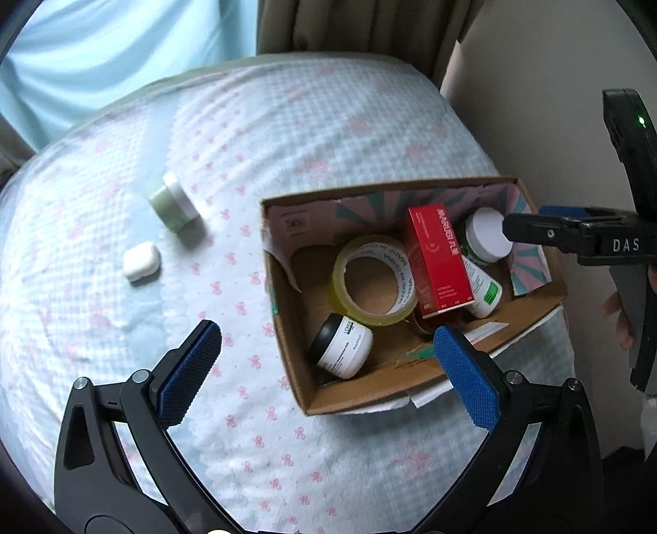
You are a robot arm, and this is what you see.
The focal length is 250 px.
Q1. Identify whichever of the small white case at (142, 261) and the black lid at (324, 337) lies farther from the camera.
A1. the small white case

Q2. The pale blue checked cover at (288, 136): more than 6 in from the lens or not? Yes or no?
A2. yes

Q3. What's the range from the camera to point (128, 225) (inches)?
A3. 11.3 in

Q4. How far is it from point (232, 66) over to the small white case at (142, 261) (inches)?
A4. 20.1 in

